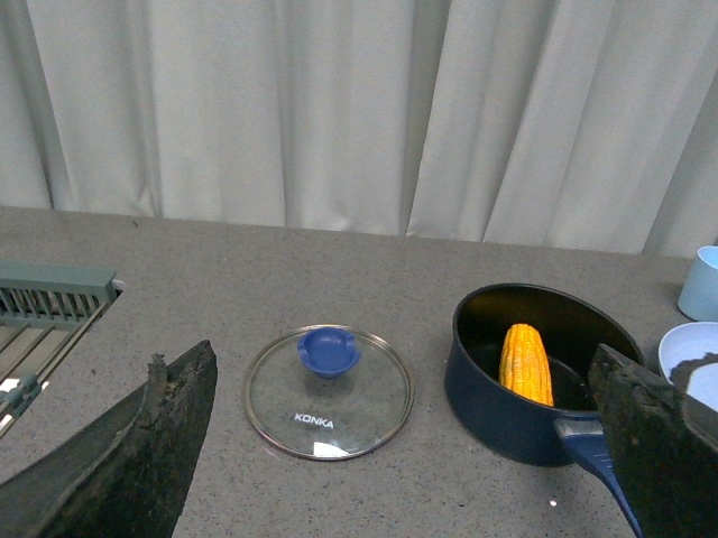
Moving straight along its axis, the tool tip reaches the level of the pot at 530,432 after 174 mm.
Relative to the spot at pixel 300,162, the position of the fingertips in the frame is lower.
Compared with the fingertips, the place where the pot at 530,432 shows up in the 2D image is lower.
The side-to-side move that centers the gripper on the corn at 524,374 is 143 mm to the right.
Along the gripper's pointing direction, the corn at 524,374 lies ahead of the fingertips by 230 mm.
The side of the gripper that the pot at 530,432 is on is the right.
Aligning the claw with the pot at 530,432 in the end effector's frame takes 131 mm to the right and 228 mm down.
